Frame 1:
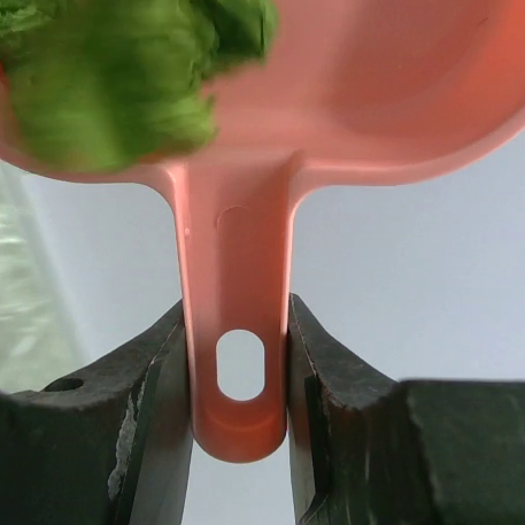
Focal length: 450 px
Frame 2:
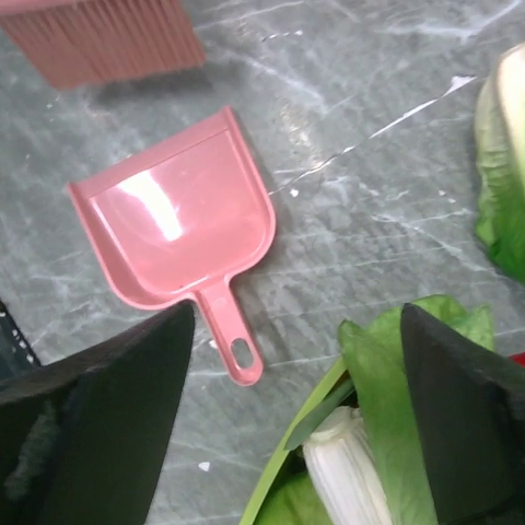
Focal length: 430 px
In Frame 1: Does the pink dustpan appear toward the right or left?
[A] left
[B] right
[B]
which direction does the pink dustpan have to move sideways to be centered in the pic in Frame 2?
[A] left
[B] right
[B]
